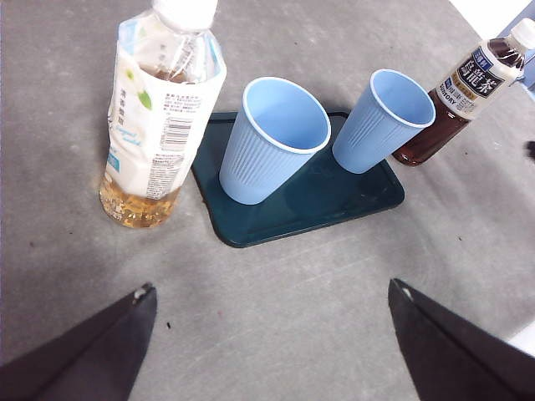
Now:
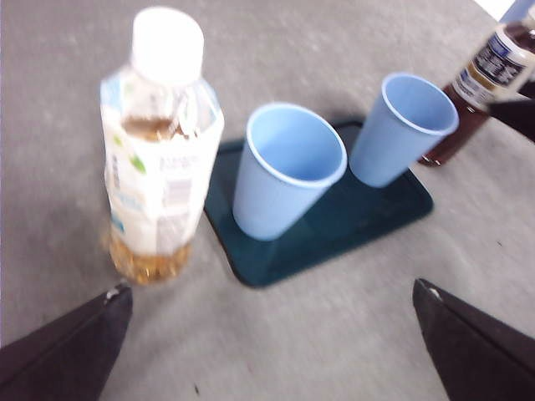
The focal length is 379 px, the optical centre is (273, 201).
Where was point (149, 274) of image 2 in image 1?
[135, 218]
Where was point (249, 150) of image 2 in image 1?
[243, 113]
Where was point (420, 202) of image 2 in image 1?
[392, 192]
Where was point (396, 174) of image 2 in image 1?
[373, 162]
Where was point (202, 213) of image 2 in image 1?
[191, 170]
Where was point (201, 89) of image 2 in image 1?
[210, 42]
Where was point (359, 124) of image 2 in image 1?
[346, 115]
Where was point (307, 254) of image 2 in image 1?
[283, 222]
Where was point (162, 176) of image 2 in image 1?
[165, 113]
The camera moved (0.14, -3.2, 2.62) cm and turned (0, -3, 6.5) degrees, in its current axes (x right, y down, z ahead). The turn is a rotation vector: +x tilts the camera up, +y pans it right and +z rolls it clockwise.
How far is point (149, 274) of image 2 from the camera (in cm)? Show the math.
Match in image 1: (135, 218)
Lens distortion: small
With the camera's turn undone = (135, 218) rotated by (0, 3, -6.5) degrees = (160, 232)
Shift in y = 232 − 274 = -42 px
Pixels from centre = 232 − 201 = 31 px
Depth = (focal length × move down − pixels from centre × move ahead) ÷ shift = (379 × (-3.2) − 31 × 2.62) ÷ (-42) = (-1212.8 − 81.22) ÷ (-42) = -1294.02 ÷ (-42) = 30.8 cm
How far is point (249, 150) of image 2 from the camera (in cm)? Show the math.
Match in image 1: (243, 113)
Lens distortion: small
With the camera's turn undone = (243, 113) rotated by (0, 3, -6.5) degrees = (253, 116)
Shift in y = 116 − 150 = -34 px
Pixels from centre = 116 − 201 = -85 px
Depth = (focal length × move down − pixels from centre × move ahead) ÷ shift = (379 × (-3.2) − (-85) × 2.62) ÷ (-34) = (-1212.8 − (-222.7)) ÷ (-34) = -990.1 ÷ (-34) = 29.1 cm
